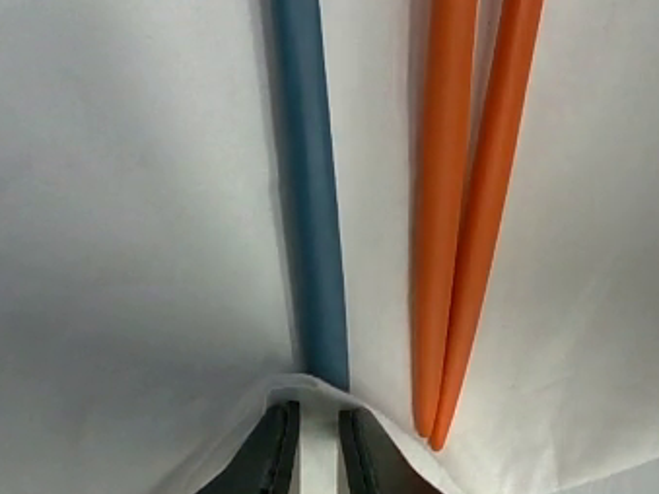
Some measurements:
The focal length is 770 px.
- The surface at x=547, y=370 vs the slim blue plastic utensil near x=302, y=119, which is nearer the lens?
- Closer: the slim blue plastic utensil near x=302, y=119
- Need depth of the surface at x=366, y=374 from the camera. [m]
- Roughly 0.157 metres from the viewpoint.
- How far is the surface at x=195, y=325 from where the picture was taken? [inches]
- I'd say 5.1 inches.
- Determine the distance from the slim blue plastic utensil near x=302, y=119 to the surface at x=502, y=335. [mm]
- Around 83 millimetres, point to point.
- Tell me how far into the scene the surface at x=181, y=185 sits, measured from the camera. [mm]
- I'd estimate 118 millimetres.
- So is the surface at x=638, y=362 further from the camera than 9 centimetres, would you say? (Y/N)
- Y.
